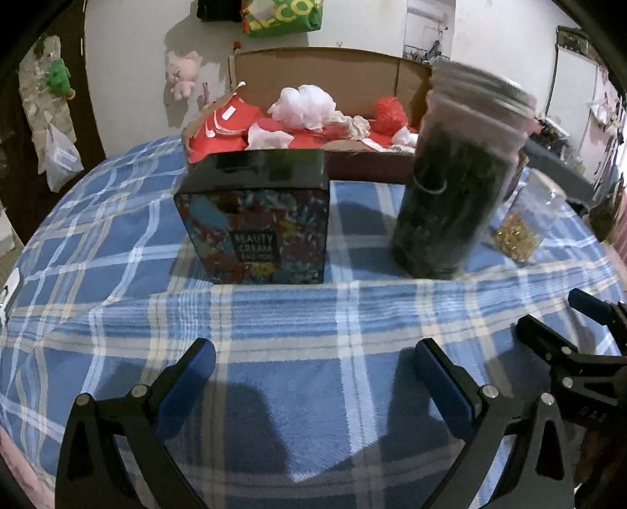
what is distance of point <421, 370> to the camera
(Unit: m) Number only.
0.098

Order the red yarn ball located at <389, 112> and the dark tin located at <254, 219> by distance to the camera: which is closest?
dark tin

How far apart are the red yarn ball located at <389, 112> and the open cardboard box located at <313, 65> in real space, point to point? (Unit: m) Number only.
0.151

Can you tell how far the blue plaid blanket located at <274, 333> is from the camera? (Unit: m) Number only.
0.117

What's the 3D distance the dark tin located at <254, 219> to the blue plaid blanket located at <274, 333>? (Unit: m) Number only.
0.056

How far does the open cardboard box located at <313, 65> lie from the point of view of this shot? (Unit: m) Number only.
0.288

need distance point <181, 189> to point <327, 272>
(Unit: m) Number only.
0.093

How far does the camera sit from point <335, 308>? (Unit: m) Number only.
0.125

